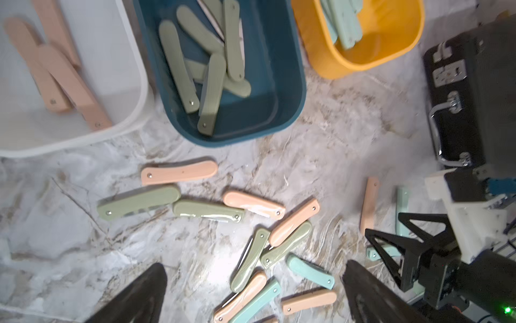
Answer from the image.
Q1. Is the yellow box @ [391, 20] less than 9 inches from where the fingers end? (yes/no)
A1. no

Q2. Is the peach knife @ [203, 169] less than 3.7 inches from where the fingers end? (yes/no)
A2. no

